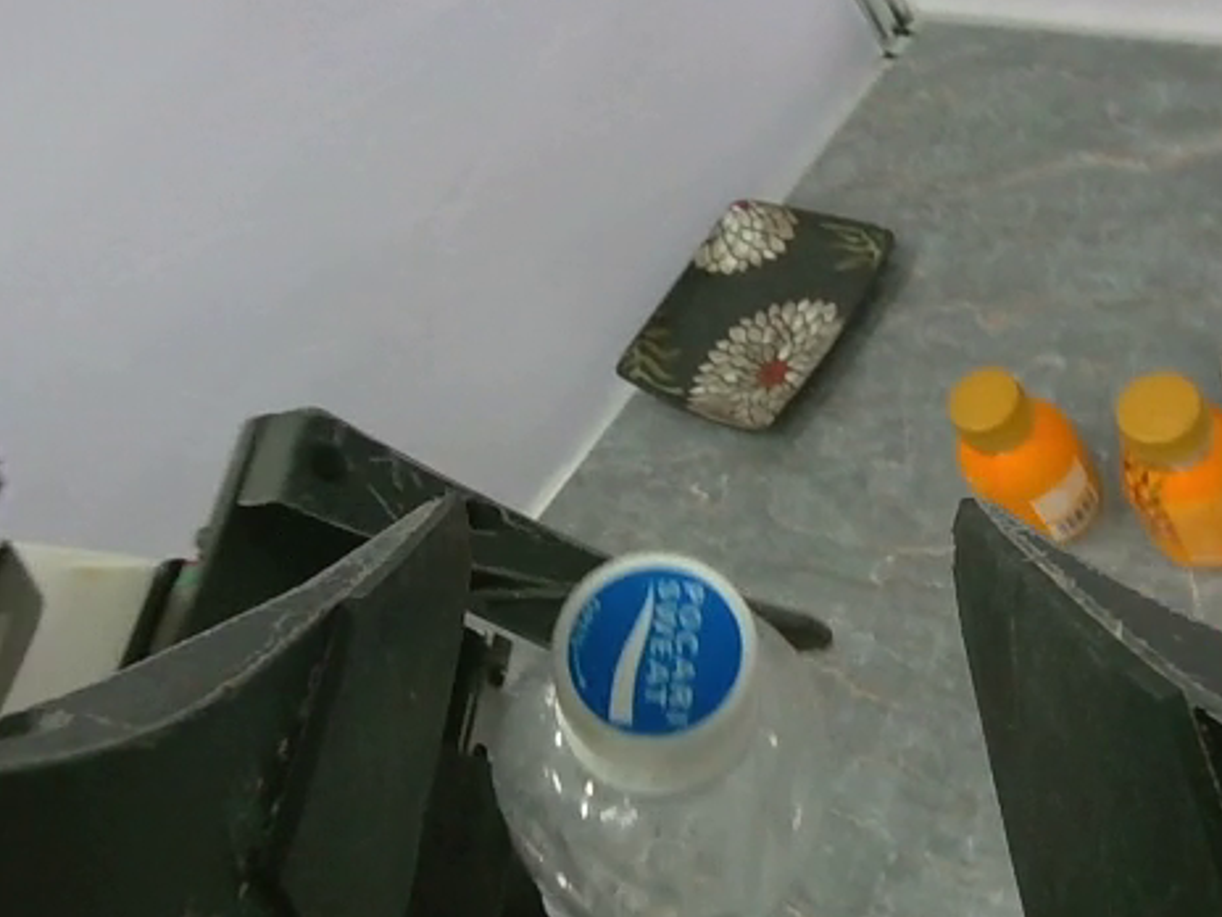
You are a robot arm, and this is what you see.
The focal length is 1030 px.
[request] From the viewpoint of someone looking back toward the camera, is the orange bottle at column 1025, row 462 on their left or right?
A: right
B: left
[reply] B
[request] Would a stick that only spans the distance from the camera to the orange bottle at column 1025, row 462 be long enough to touch the cap at column 657, row 639 from the camera?
A: yes
B: no
[reply] A
[request] In a mirror-image copy of this photo, is the cap at column 657, row 639 to the left or right of the orange bottle at column 1025, row 462?
A: right
B: left
[reply] A
[request] If both were equally far from the lens, would the cap at column 657, row 639 block less of the view behind it than the orange bottle at column 1025, row 462?
A: no
B: yes
[reply] B
